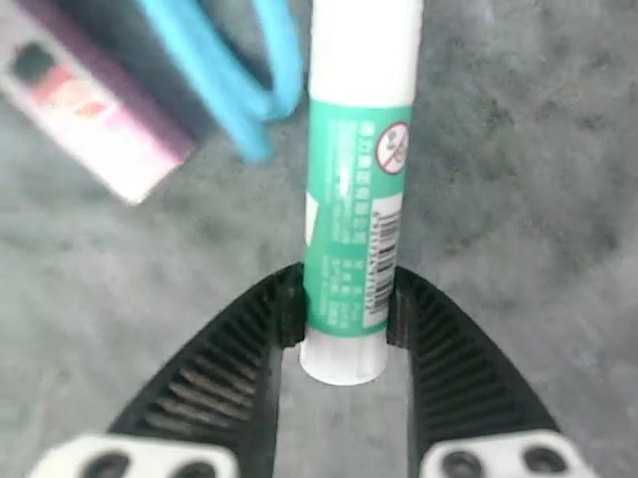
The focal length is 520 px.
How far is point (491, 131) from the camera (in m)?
0.132
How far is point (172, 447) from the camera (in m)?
0.074
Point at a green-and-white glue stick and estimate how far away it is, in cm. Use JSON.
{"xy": [357, 156], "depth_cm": 10.2}
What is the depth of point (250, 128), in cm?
12.2
